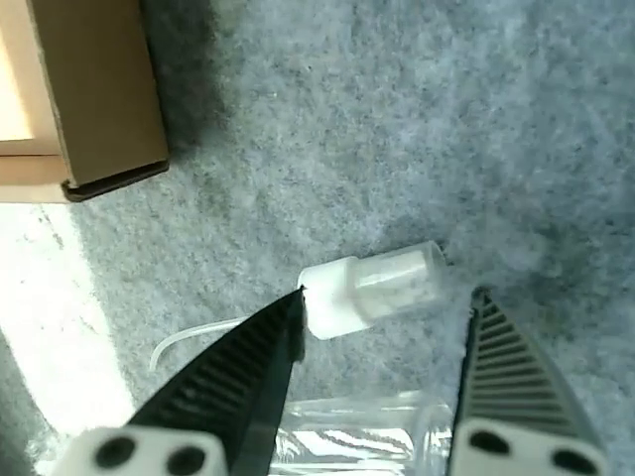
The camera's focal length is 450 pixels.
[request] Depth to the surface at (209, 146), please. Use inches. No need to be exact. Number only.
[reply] 6
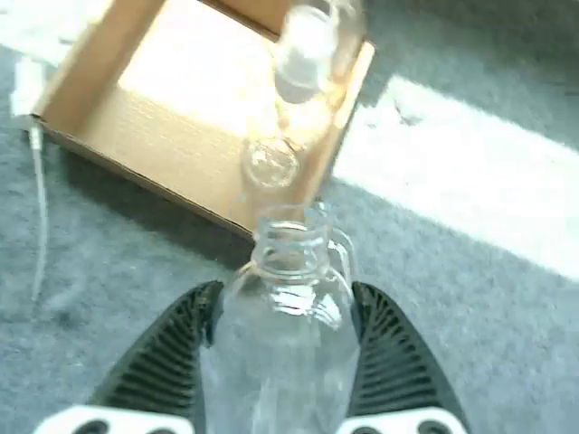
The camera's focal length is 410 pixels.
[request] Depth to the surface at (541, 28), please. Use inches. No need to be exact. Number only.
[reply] 14
